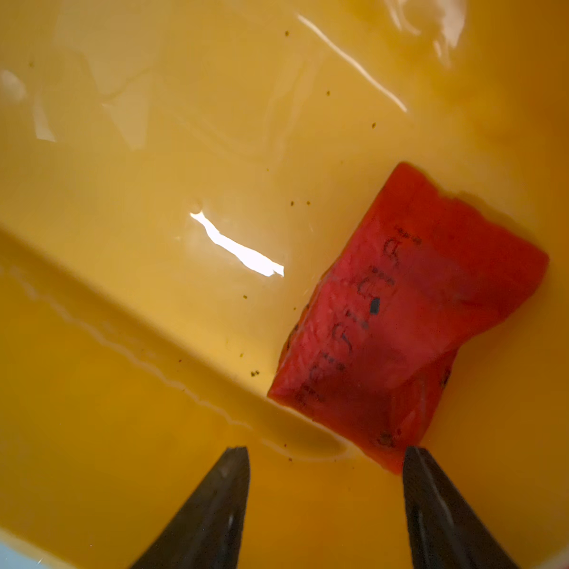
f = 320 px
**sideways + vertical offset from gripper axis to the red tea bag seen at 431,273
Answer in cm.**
right by 2.9 cm, up by 4.9 cm

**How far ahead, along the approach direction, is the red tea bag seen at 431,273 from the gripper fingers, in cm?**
approximately 2.1 cm

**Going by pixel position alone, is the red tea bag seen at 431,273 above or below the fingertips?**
above

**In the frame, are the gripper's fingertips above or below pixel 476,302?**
below

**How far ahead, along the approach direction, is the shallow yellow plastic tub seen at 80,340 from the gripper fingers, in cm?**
approximately 4.0 cm

